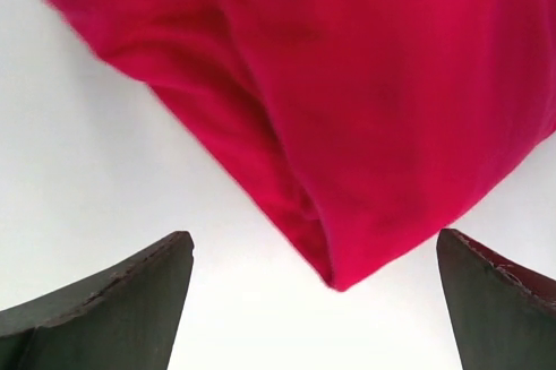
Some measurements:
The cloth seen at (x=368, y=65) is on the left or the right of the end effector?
right
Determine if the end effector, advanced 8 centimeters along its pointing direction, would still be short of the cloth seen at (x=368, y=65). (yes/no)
no
